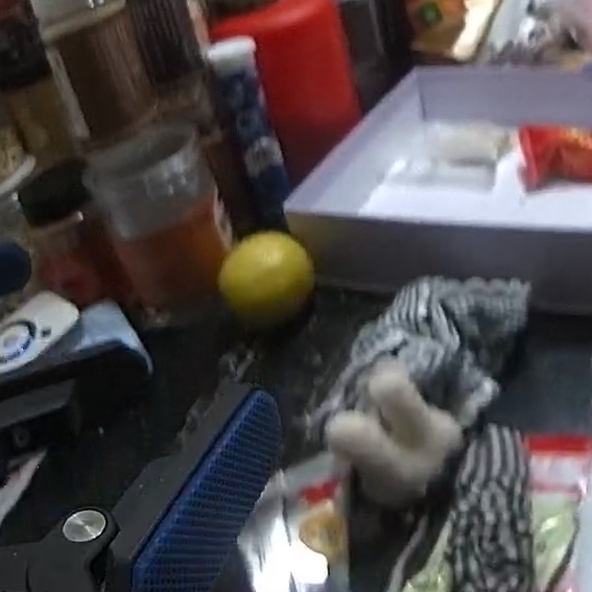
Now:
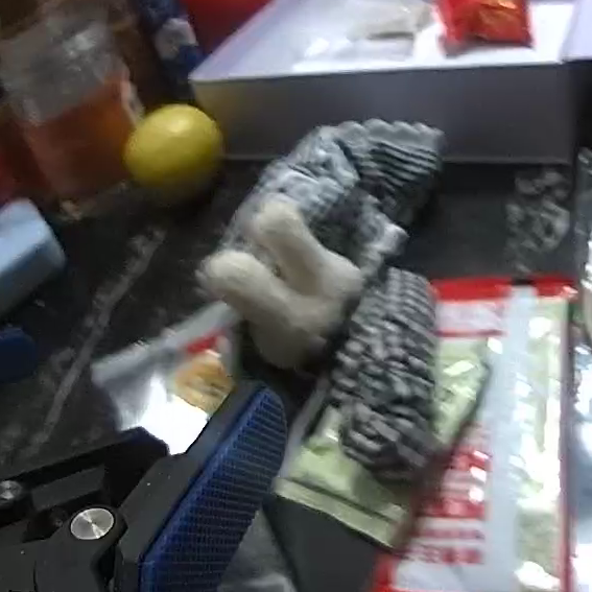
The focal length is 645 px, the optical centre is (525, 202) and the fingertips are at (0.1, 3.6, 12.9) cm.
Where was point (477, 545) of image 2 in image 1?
out of view
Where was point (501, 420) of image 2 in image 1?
[588, 568]
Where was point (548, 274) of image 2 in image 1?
out of view
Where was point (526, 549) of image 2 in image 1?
out of view
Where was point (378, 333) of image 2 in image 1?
[485, 496]
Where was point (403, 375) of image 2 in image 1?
[510, 538]
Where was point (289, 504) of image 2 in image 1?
out of view
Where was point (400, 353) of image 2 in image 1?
[507, 516]
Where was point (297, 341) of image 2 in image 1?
[403, 490]
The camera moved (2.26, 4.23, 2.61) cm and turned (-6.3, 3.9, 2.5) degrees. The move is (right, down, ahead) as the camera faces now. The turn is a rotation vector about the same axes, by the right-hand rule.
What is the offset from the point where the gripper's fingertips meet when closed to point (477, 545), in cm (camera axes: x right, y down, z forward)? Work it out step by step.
Same point in image 1: out of view, so can't triangulate
Estimated depth ≈ 17.7 cm
Right of the camera ≈ -1.5 cm
Down from the camera ≈ 10.5 cm
Offset = (right, down, depth) - fingertips = (-1.5, 10.5, 17.7) - (0.1, 3.6, 12.9) = (-1.6, 6.9, 4.8) cm
Between the fingers? no
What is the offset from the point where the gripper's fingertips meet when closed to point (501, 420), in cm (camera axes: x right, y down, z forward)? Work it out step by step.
Same point in image 1: (588, 568)
Lens distortion: too large to triangulate
Estimated depth ≈ 21.0 cm
Right of the camera ≈ -0.8 cm
Down from the camera ≈ 7.4 cm
Offset = (right, down, depth) - fingertips = (-0.8, 7.4, 21.0) - (0.1, 3.6, 12.9) = (-0.9, 3.8, 8.1) cm
Between the fingers? no
